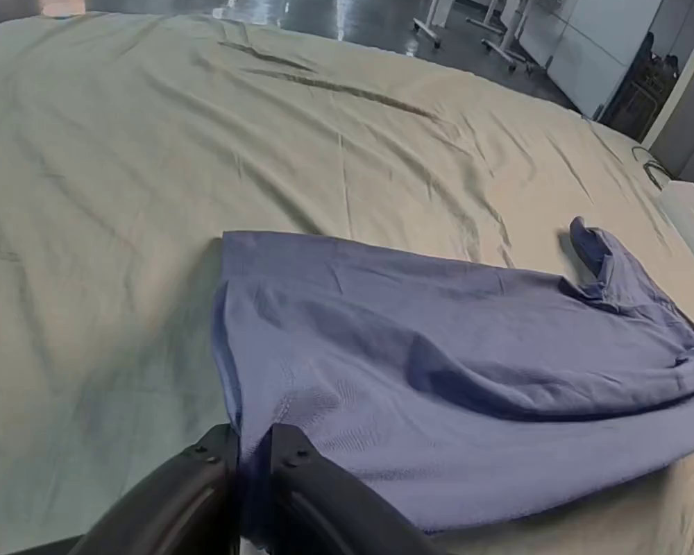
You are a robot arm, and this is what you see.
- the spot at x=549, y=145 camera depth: 73 cm
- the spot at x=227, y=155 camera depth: 42 cm
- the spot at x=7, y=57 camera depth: 48 cm
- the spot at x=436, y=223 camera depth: 45 cm
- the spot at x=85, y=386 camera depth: 23 cm
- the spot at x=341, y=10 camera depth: 287 cm
